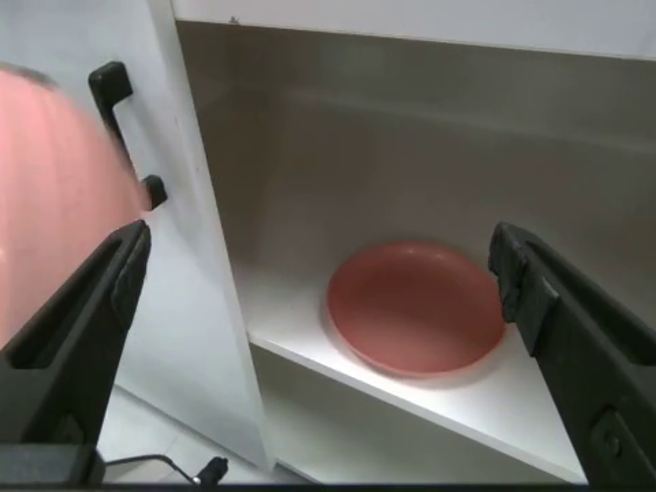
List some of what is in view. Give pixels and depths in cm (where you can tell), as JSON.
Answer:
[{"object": "black handle", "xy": [123, 137]}, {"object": "plate", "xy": [417, 308], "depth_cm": 42.9}]

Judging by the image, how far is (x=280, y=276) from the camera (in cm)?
48.8

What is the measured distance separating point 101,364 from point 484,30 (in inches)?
6.43

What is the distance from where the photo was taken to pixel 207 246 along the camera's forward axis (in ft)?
1.096

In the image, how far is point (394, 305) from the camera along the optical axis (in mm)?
432

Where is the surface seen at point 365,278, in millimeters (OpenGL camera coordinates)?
(37, -33, -457)

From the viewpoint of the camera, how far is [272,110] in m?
0.746

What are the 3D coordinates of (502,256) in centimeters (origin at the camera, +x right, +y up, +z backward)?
(4.6, -0.3, -12.2)

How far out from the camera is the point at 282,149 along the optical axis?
66.7cm

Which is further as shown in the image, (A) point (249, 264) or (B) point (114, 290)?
(A) point (249, 264)

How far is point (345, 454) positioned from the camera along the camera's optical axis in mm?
622

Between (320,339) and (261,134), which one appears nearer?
(320,339)

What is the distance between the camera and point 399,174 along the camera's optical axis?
0.611 metres

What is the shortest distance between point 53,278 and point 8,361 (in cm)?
9.8

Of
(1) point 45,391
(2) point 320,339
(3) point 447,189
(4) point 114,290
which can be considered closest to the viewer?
(1) point 45,391

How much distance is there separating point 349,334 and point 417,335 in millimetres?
61

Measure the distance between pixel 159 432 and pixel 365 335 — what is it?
0.549 metres

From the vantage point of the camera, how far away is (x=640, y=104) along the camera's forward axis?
1.956 ft
